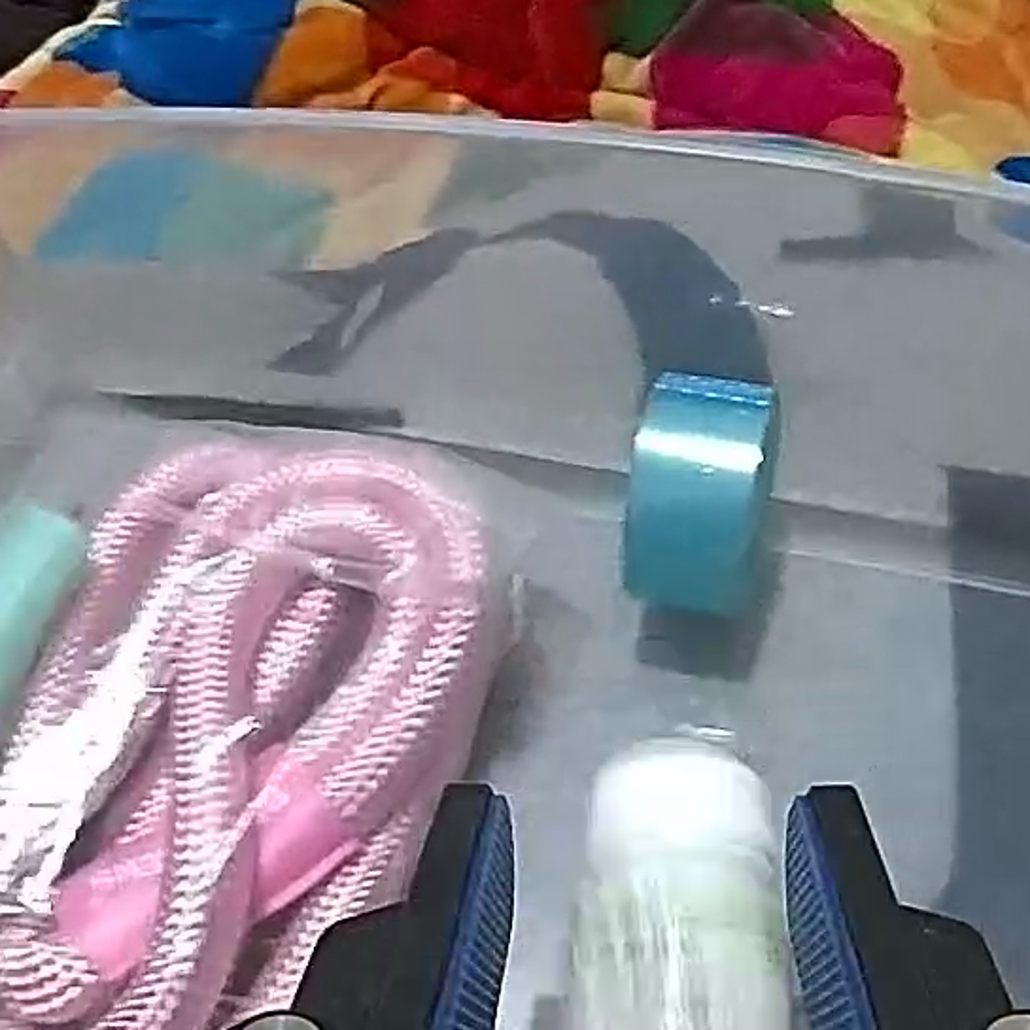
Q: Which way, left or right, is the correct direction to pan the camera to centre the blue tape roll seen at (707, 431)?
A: right
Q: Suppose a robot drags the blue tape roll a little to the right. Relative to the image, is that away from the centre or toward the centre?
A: away from the centre
